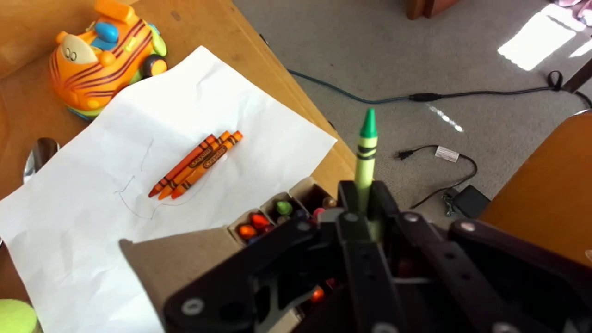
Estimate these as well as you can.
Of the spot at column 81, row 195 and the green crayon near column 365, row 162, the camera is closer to the green crayon near column 365, row 162.
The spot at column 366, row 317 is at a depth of 2.8 in.
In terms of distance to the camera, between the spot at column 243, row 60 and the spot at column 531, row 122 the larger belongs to the spot at column 531, row 122.
